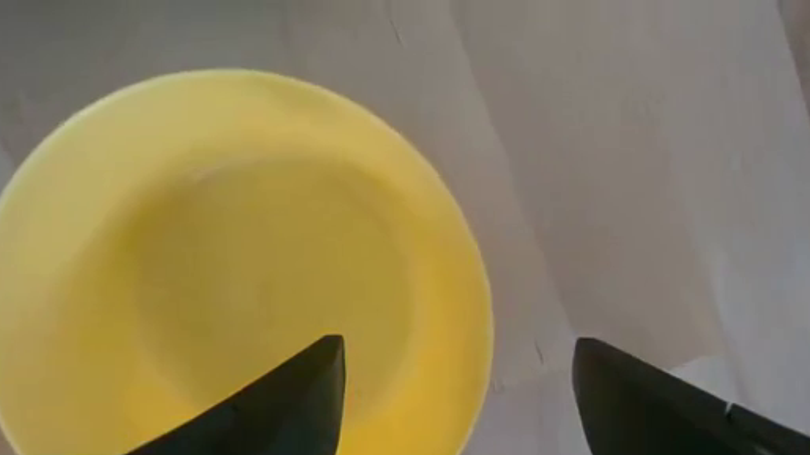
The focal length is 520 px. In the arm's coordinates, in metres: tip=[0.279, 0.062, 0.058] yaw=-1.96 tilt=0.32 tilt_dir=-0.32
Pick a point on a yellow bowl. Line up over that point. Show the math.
Yellow bowl: at (226, 222)
Going straight down, the gripper lands at: (454, 334)
Offset right in the picture ≈ -0.064 m
Offset up in the picture ≈ 0.033 m
Picture right, in the arm's axes = (cos(yaw), sin(yaw)) = (cos(-1.96), sin(-1.96)) = (-0.379, -0.925)
Picture up, in the arm's axes = (-sin(yaw), cos(yaw)) = (0.925, -0.379)
Move = offset right × picture right + offset up × picture up = -0.064 × (-0.379, -0.925) + 0.033 × (0.925, -0.379) = (0.055, 0.047) m
Target = tip + move = (0.279, 0.062) + (0.055, 0.047) = (0.334, 0.109) m
Distance to move = √(0.055² + 0.047²) = 0.072 m
Lined up already (within 0.02 m)? 0.072 ≥ 0.02, so no
